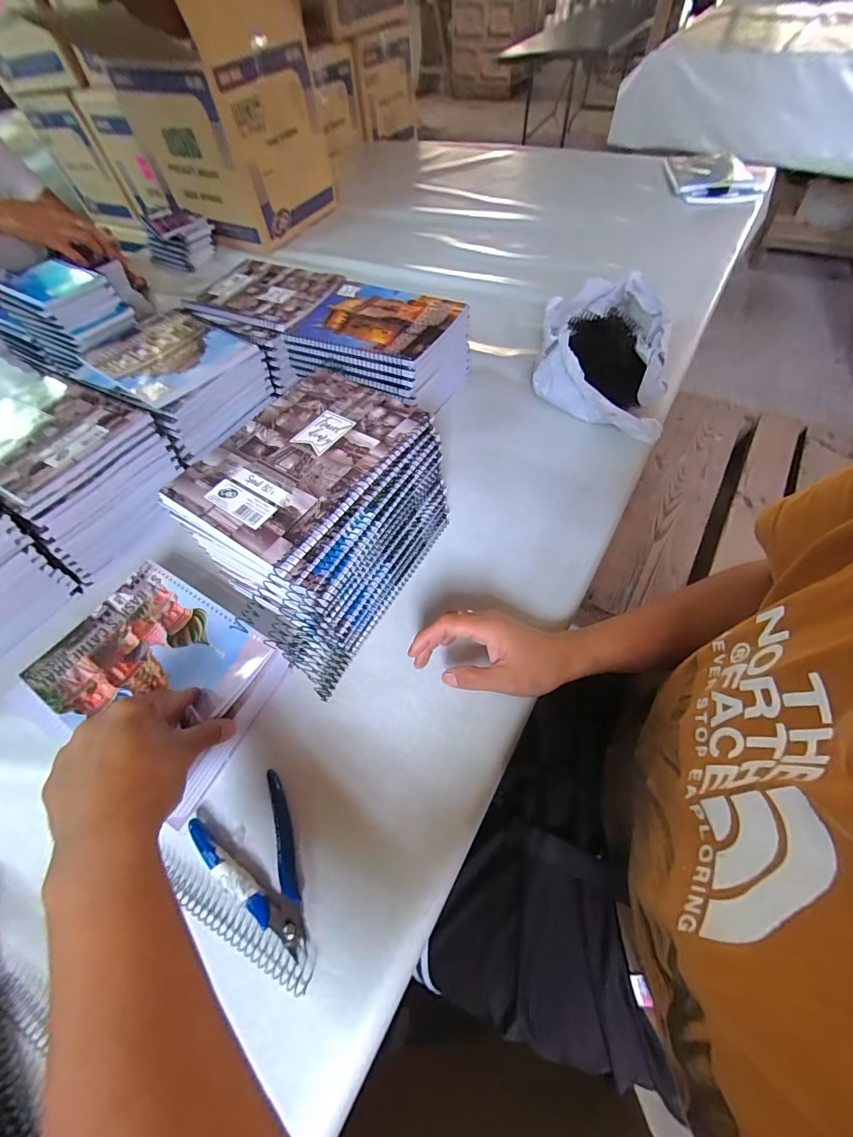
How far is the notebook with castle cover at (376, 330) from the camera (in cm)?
52.2
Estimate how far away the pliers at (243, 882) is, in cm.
29.6
